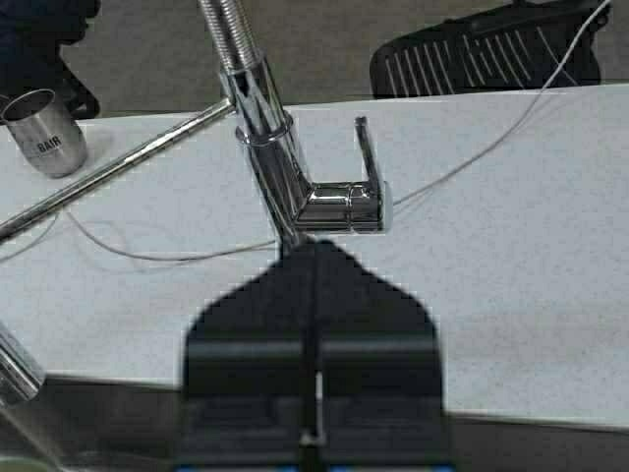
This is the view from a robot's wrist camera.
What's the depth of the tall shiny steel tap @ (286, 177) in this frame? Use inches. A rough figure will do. 17 inches.
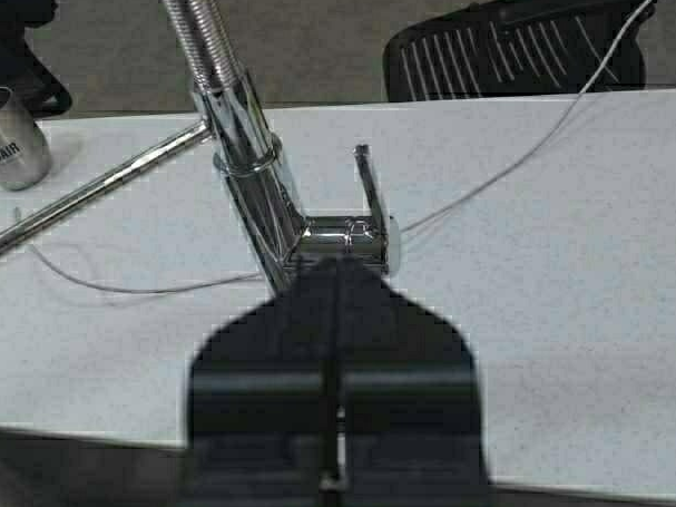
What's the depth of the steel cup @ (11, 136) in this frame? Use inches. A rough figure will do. 32 inches.
